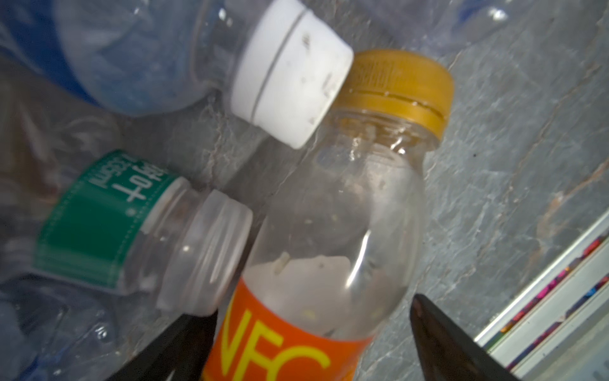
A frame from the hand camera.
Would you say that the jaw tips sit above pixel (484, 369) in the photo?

yes

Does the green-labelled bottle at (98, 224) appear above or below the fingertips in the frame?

above

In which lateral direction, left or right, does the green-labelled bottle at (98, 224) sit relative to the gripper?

left

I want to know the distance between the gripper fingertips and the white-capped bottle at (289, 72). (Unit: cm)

8.8 cm

